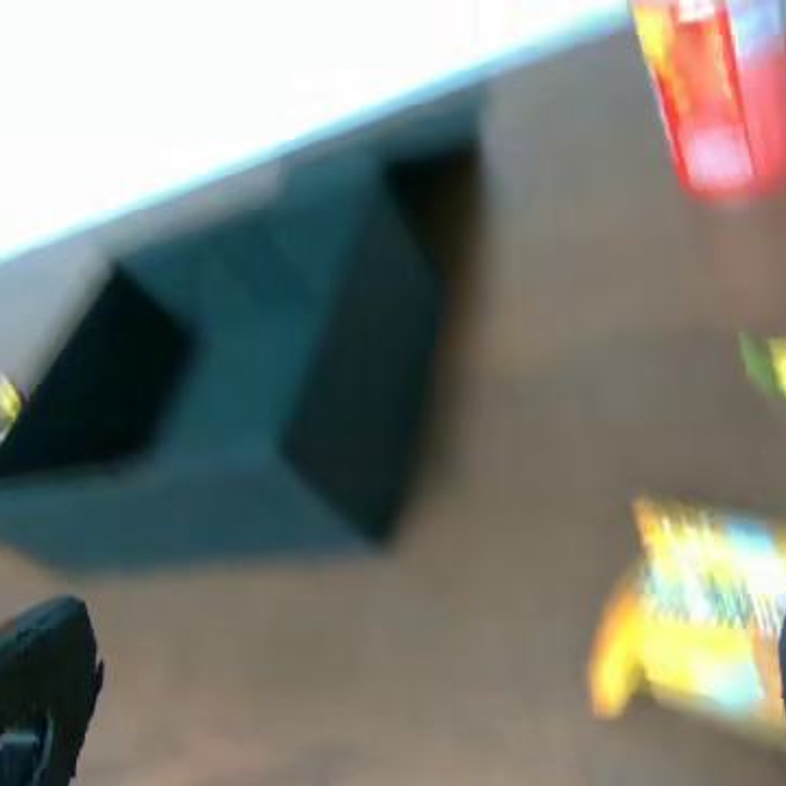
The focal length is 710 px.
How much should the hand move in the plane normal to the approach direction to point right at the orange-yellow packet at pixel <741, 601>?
88 mm to the right, 65 mm down.
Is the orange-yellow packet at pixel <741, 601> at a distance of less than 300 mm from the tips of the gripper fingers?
Yep.
